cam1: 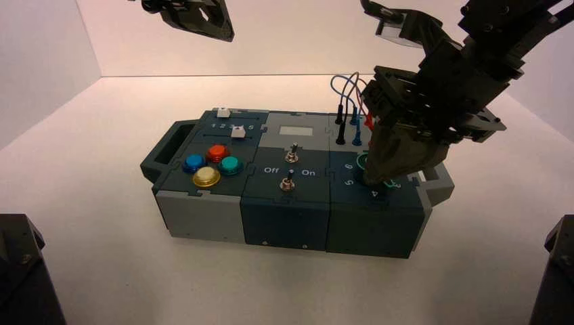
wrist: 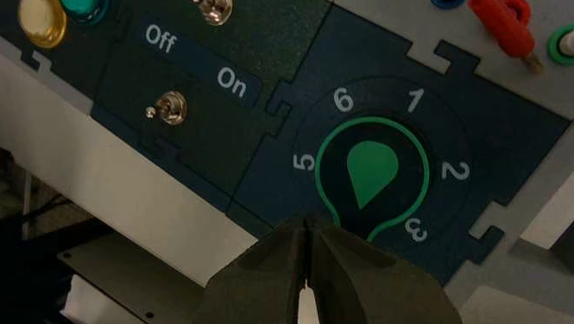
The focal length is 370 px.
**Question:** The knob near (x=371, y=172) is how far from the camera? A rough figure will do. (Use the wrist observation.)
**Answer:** The camera is 13 cm from the knob near (x=371, y=172).

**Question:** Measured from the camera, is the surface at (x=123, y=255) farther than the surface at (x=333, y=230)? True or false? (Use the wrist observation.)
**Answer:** true

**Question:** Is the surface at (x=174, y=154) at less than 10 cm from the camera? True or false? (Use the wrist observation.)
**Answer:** false

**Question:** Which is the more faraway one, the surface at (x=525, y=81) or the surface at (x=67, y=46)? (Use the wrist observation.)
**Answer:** The surface at (x=67, y=46) is further away.

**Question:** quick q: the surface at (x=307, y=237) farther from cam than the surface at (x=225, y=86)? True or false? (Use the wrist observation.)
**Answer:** false

